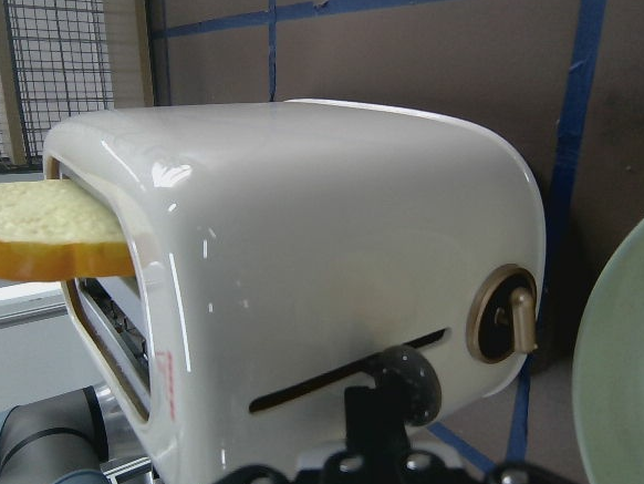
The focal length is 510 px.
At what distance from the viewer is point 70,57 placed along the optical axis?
713 millimetres

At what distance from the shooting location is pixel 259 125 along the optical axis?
19.0 cm

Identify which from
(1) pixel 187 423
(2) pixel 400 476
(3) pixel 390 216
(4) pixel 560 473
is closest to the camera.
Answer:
(2) pixel 400 476

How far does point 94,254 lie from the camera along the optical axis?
0.592 feet

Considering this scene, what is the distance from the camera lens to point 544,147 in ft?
0.704

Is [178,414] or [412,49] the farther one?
[412,49]

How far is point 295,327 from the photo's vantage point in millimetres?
153

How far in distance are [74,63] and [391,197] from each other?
0.703 m

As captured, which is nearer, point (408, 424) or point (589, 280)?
point (408, 424)

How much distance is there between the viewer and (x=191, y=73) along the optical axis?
52.3 centimetres

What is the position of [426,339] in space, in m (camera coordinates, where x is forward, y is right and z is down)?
(0.184, 0.038, 0.035)

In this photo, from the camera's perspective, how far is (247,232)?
0.147 metres

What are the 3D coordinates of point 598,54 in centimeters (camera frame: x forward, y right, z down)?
(19.0, 10.5, -7.1)

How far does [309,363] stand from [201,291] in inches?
1.60

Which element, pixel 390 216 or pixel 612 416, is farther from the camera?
pixel 612 416

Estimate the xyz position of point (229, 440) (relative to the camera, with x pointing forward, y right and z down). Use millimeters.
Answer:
(150, -27, 57)

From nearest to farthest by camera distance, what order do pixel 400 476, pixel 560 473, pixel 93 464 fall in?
pixel 400 476 < pixel 560 473 < pixel 93 464

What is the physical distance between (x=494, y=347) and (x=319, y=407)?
0.256 ft

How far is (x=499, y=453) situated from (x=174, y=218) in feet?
0.704

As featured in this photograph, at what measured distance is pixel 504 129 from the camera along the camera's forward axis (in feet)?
0.754

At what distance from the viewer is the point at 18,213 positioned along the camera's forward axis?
0.193m

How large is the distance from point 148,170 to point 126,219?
1.8 cm

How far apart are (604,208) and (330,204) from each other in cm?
11.6
